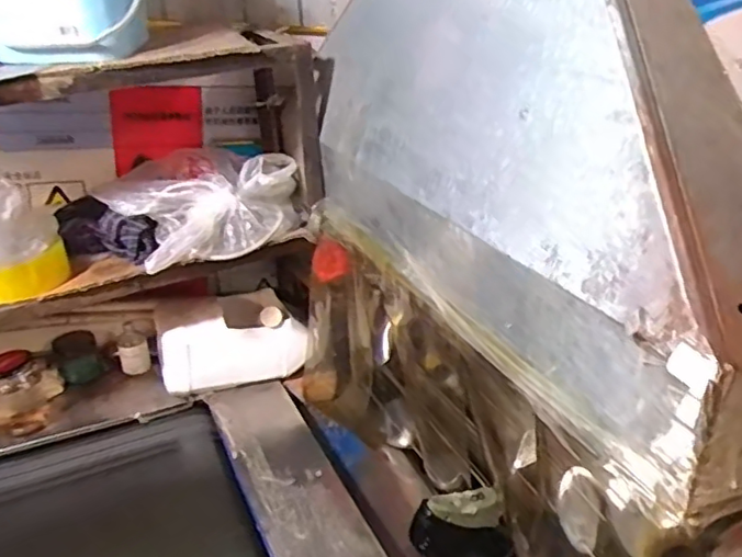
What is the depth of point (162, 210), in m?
0.970
